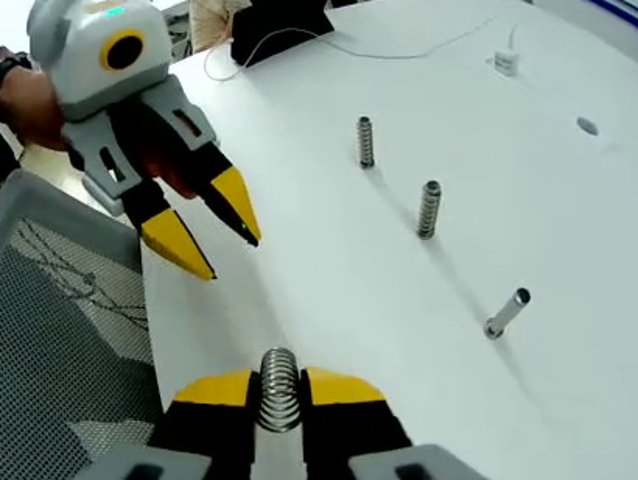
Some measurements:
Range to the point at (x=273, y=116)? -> 0.428 m
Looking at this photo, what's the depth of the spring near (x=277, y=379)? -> 0.113 m
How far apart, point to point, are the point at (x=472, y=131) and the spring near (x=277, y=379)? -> 0.362 m
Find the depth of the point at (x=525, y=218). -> 0.273 m
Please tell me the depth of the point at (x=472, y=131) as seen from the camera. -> 0.353 m
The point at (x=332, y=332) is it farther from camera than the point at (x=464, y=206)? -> no
